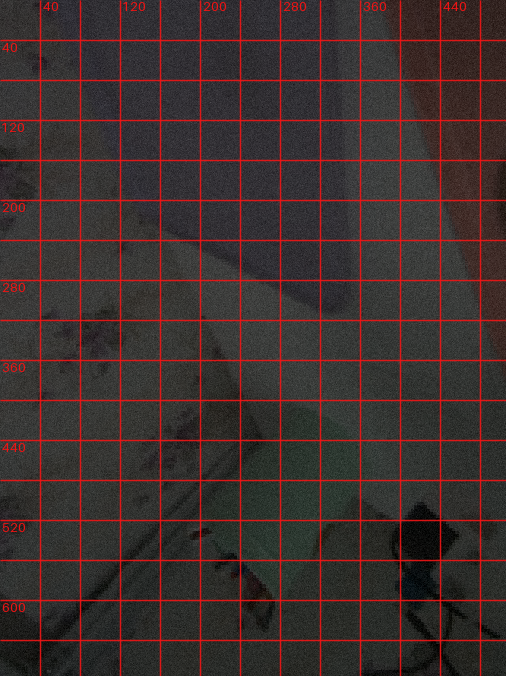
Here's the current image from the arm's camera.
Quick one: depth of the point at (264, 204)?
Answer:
36.5 cm
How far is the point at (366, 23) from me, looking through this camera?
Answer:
20.8 cm
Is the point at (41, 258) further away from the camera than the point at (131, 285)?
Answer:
No
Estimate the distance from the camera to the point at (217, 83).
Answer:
30.3 cm
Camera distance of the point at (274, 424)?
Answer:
70.7 cm
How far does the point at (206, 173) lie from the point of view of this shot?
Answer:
38.6 cm
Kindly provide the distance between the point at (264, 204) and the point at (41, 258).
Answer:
26.8 cm
